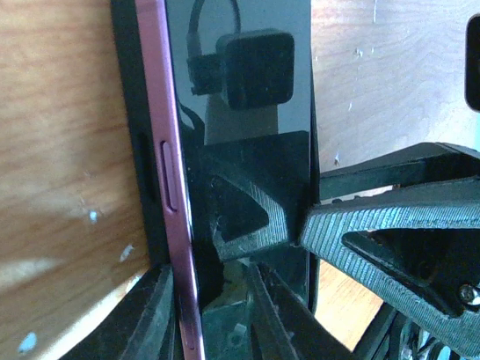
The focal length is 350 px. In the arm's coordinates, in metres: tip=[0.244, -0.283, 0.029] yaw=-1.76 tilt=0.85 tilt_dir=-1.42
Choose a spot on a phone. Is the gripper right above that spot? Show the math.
Phone: pixel (212, 19)
Going straight down, the gripper lands at: (206, 281)
Offset right in the image ≈ 0.003 m
Offset up in the image ≈ 0.070 m
Image right, in the arm's axes = (cos(yaw), sin(yaw)) = (cos(-1.76), sin(-1.76)) = (-0.188, -0.982)
Image up, in the arm's axes = (-sin(yaw), cos(yaw)) = (0.982, -0.188)
Move = offset right × image right + offset up × image up = 0.003 × (-0.188, -0.982) + 0.070 × (0.982, -0.188) = (0.068, -0.016) m
Target = tip + move = (0.244, -0.283) + (0.068, -0.016) = (0.312, -0.299) m
Distance to move = √(0.068² + (-0.016)²) = 0.070 m
Lined up (within 0.02 m)? 0.070 ≥ 0.02, so no
